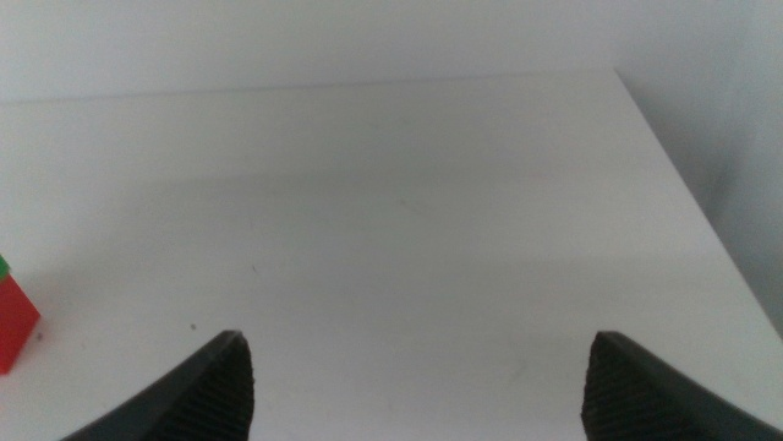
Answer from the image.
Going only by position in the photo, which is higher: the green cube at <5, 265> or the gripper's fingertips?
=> the green cube at <5, 265>
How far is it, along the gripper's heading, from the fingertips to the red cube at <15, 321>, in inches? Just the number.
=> 8.6
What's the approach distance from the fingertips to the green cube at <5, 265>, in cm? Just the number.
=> 21.6
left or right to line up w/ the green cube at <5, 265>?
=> left
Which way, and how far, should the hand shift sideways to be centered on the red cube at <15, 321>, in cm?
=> 25.5 left
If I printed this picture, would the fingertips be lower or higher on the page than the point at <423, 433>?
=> higher
